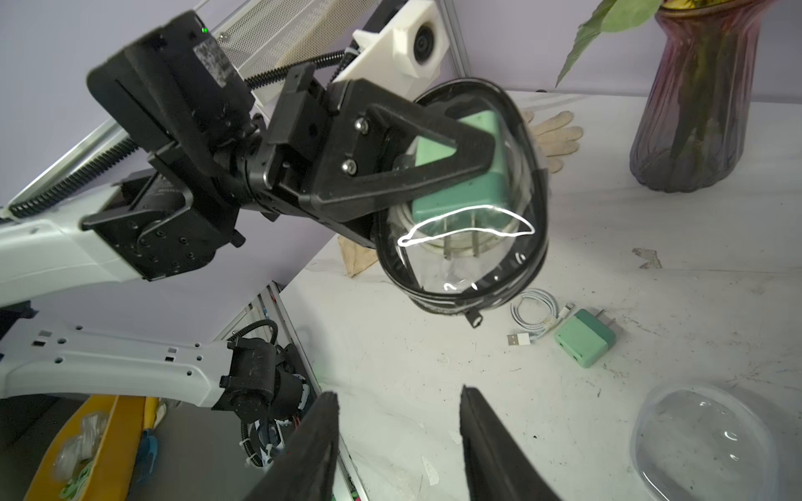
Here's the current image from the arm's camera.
Relative to my fingers, the black case @ (460, 269) is on my right.
Only counting the approach direction, the inner plug @ (460, 203) is forward of the fingertip plane by 50 mm.
You point straight at the inner plug @ (460, 203) after moving 26 mm right and 50 mm up.
In the gripper's camera frame, the direction toward the black case @ (460, 269) is up.
